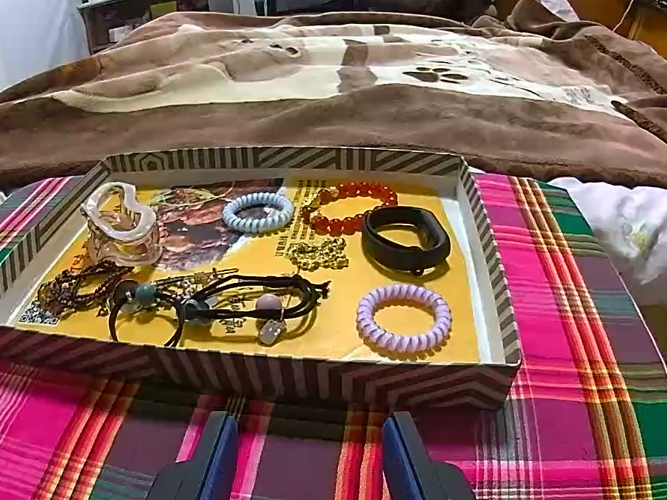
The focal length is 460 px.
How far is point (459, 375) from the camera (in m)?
0.198
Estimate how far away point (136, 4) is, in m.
1.927
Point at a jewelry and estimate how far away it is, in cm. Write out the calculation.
Pixel: (386, 340)
Edges: (356, 316), (451, 321)
Size in the image = √((451 - 356)² + (321 - 316)²) = 95 px
True size ≈ 5.3 cm
Distance from the camera = focal length · true size / size in the image = 460 · 5.3 / 95 = 25.7 cm
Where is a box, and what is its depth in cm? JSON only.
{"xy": [407, 384], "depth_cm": 20.6}
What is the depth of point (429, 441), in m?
0.205
